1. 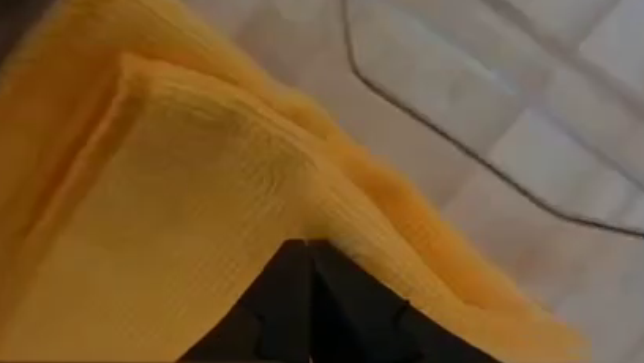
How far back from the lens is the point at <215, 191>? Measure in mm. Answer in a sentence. From the viewpoint of this photo, the point at <215, 191> is 130 mm away.
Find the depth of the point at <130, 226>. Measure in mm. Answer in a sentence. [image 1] Relative to the camera, the point at <130, 226> sits at a depth of 135 mm.
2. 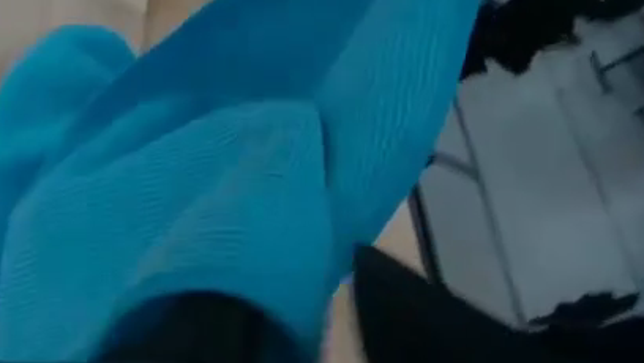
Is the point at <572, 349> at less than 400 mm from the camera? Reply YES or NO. NO
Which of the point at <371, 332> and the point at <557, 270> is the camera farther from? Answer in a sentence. Seen from the camera, of the point at <371, 332> and the point at <557, 270> the further one is the point at <557, 270>.
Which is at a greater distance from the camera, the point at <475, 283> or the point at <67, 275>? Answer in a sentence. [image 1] Depth comparison of the point at <475, 283> and the point at <67, 275>: the farther is the point at <475, 283>.
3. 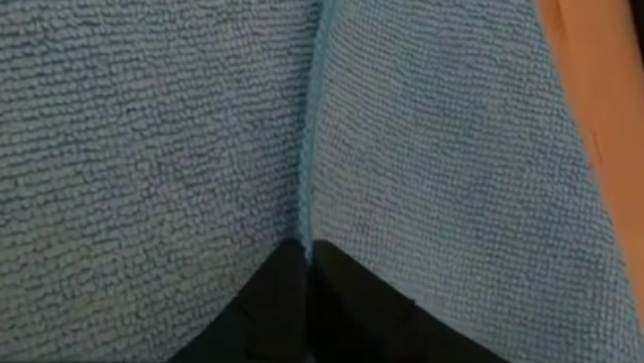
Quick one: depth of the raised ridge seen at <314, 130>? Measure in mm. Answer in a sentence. The raised ridge seen at <314, 130> appears at a camera distance of 123 mm.
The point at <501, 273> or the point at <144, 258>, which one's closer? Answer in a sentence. In this photo, of the point at <144, 258> and the point at <501, 273>, the one closer to the camera is the point at <144, 258>.
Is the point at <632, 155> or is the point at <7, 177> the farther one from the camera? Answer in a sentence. Seen from the camera, of the point at <632, 155> and the point at <7, 177> the further one is the point at <632, 155>.
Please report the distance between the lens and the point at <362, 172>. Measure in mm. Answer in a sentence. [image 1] Looking through the camera, the point at <362, 172> is about 151 mm away.
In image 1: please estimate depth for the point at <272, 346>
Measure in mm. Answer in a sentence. The depth of the point at <272, 346> is 62 mm.
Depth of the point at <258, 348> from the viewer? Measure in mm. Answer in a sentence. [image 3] Seen from the camera, the point at <258, 348> lies at a depth of 61 mm.
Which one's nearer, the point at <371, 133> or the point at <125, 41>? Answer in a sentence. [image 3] Of the point at <125, 41> and the point at <371, 133>, the one nearer the lens is the point at <125, 41>.
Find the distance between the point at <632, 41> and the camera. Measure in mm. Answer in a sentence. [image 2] The point at <632, 41> sits 4336 mm from the camera.
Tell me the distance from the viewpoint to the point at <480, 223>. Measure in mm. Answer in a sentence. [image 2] From the lens, the point at <480, 223> is about 2220 mm away.
